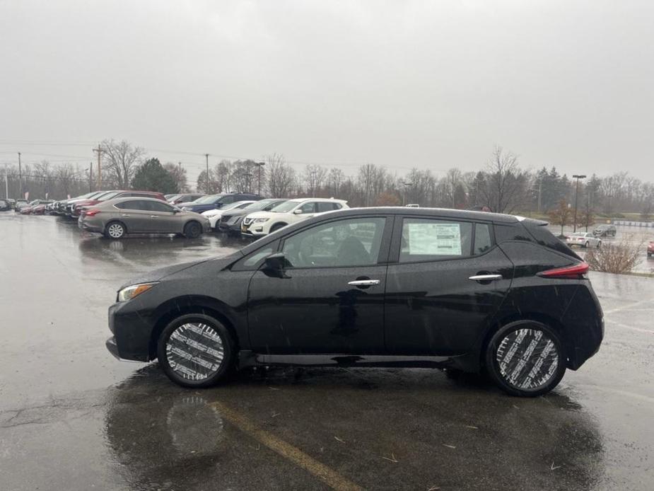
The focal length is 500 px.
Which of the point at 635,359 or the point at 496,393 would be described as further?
the point at 635,359

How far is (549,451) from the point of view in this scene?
349cm

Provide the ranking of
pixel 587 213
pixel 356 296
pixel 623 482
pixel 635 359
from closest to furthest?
1. pixel 623 482
2. pixel 356 296
3. pixel 635 359
4. pixel 587 213

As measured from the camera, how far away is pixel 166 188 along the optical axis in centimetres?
5309

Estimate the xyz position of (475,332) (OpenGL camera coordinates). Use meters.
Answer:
(1.30, -0.76, -4.38)

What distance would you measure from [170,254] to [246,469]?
11.8m

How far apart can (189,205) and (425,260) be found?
24.1 metres

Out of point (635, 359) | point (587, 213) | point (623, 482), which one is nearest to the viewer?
point (623, 482)

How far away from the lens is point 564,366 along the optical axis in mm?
4445

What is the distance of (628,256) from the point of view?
19.7m

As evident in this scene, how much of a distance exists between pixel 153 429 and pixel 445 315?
8.32 feet

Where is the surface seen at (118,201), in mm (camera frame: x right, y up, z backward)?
(-7602, 1585, -18172)

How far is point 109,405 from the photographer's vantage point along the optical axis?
13.6 feet

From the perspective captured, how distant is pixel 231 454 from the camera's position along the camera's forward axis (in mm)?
3367

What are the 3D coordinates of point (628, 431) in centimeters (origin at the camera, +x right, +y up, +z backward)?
(233, -143, -385)

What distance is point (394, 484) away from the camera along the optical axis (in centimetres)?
304

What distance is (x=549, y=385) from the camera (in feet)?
14.6

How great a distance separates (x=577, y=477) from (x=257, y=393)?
2529 millimetres

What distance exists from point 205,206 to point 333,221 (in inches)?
907

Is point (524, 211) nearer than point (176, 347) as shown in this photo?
No

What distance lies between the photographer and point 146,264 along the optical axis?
12.1 meters

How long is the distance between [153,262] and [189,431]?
948 centimetres

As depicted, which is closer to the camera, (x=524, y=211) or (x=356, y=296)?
(x=356, y=296)
